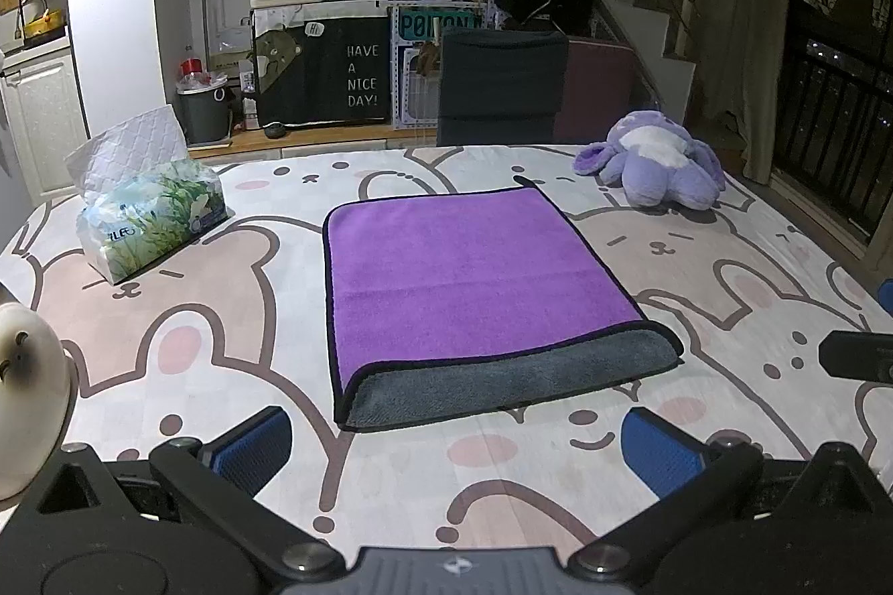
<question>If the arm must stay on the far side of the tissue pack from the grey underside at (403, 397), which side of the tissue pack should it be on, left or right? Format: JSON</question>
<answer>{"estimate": "left"}</answer>
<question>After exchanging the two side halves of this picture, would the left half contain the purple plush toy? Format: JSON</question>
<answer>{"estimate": "yes"}</answer>
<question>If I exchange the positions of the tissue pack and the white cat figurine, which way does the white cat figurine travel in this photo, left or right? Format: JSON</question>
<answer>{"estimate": "right"}</answer>
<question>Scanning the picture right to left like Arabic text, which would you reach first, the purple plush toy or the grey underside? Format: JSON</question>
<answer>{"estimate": "the purple plush toy"}</answer>
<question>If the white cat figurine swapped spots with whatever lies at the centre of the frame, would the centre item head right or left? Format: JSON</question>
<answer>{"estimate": "left"}</answer>
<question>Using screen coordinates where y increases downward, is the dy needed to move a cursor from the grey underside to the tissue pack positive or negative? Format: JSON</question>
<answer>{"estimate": "negative"}</answer>
